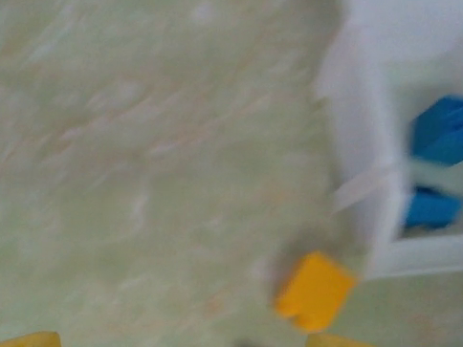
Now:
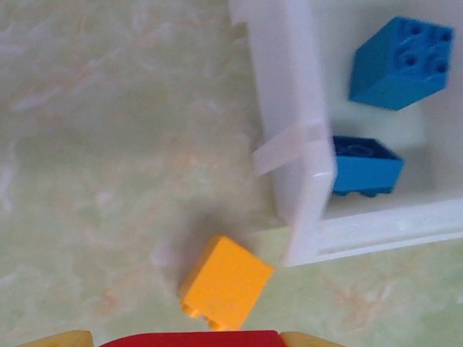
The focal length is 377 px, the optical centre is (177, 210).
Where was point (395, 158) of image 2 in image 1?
[452, 200]
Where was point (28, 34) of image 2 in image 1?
[162, 103]
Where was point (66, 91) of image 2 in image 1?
[187, 143]
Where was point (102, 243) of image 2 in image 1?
[210, 258]
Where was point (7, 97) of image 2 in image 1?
[144, 146]
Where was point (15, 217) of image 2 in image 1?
[144, 234]
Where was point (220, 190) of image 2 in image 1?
[305, 222]
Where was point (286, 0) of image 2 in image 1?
[366, 80]
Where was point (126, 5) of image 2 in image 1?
[234, 85]
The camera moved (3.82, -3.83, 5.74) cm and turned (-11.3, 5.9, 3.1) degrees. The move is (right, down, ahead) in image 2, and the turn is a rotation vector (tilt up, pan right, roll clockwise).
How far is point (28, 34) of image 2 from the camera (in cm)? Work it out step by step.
In image 1: (162, 103)
Lens distortion: small
With the camera's turn undone = (162, 103) rotated by (11.3, -5.9, -3.1) degrees = (111, 17)
Disparity in x = 111 − 28 = 83 px
Pixels from centre = 111 − 177 = -66 px
Depth = (focal length × move right − pixels from centre × move ahead) ÷ disparity = (377 × 3.82 − (-66) × 5.74) ÷ 83 = (1440.14 − (-378.84)) ÷ 83 = 1818.98 ÷ 83 = 21.9 cm
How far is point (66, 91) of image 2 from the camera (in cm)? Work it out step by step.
In image 1: (187, 143)
Lens distortion: small
With the camera's turn undone = (187, 143) rotated by (11.3, -5.9, -3.1) degrees = (141, 63)
Disparity in x = 141 − 66 = 75 px
Pixels from centre = 141 − 177 = -36 px
Depth = (focal length × move right − pixels from centre × move ahead) ÷ disparity = (377 × 3.82 − (-36) × 5.74) ÷ 75 = (1440.14 − (-206.64)) ÷ 75 = 1646.78 ÷ 75 = 22.0 cm
